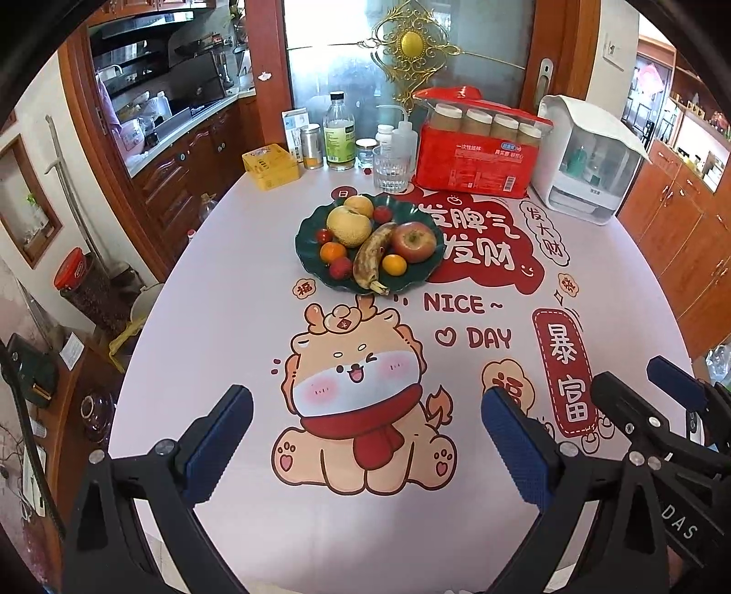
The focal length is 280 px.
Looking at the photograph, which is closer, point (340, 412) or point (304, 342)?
point (340, 412)

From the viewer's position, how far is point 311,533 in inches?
8.99

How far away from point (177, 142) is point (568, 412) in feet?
6.052

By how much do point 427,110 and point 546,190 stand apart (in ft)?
1.133

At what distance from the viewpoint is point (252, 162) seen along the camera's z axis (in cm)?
59.1

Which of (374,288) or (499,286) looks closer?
(374,288)

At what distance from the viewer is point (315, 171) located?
63.5cm

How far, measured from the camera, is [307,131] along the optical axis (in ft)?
1.848

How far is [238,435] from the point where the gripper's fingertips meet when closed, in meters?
0.062

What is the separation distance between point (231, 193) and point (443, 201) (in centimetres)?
50.3

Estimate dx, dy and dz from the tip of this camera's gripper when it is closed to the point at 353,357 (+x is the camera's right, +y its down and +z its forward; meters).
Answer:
(-0.012, 0.025, 0.223)

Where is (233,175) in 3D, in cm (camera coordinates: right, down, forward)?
(-95.4, -98.7, 173.2)

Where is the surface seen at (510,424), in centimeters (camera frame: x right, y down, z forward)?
(5.2, 4.1, 8.5)

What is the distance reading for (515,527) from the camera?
0.218 metres

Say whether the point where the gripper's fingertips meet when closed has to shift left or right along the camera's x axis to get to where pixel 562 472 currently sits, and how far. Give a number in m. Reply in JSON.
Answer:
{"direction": "right", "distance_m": 0.058}

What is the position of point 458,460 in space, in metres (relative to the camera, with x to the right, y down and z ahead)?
(0.107, 0.171, 0.275)

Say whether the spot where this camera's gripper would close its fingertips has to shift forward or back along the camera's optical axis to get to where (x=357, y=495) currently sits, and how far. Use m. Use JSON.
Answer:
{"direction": "forward", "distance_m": 0.125}

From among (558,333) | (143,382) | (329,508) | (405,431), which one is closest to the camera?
(329,508)

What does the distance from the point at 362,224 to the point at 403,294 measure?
0.122 meters

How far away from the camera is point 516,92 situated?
19.30 inches

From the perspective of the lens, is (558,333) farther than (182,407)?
Yes

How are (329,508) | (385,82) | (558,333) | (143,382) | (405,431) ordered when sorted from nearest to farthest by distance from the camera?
1. (329,508)
2. (405,431)
3. (143,382)
4. (558,333)
5. (385,82)

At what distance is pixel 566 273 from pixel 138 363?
2.552ft

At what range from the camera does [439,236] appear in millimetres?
448

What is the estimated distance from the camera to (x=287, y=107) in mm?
575

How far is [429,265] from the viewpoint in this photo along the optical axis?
0.414 metres

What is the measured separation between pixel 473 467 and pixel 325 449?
6.73 inches
